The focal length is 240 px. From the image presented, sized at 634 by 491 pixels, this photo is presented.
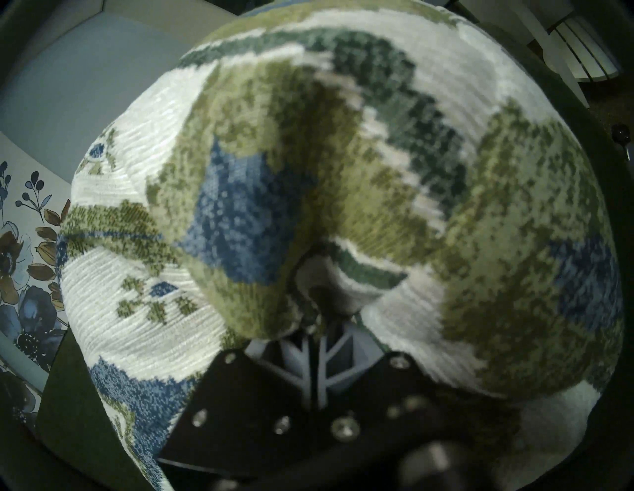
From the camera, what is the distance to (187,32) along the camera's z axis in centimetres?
122.1

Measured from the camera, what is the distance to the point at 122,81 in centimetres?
99.5

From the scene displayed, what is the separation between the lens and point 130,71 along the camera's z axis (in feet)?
3.394

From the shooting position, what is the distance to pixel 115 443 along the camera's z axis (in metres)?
0.316

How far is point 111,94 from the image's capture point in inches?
37.21

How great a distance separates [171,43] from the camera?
4.046 feet
